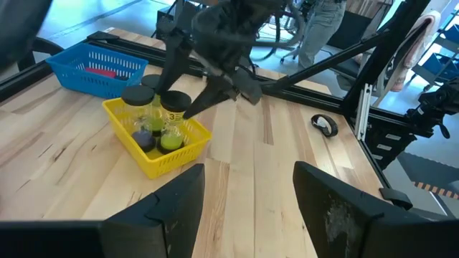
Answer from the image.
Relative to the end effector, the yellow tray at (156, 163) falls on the left.
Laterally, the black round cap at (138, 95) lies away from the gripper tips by 14.1 cm left.
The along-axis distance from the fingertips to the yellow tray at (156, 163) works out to 18.6 cm.
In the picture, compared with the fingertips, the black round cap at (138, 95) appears higher.
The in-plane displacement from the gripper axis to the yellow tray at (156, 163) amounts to 11.2 cm left and 9.5 cm down.
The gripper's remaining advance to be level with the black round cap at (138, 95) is 22.5 cm.
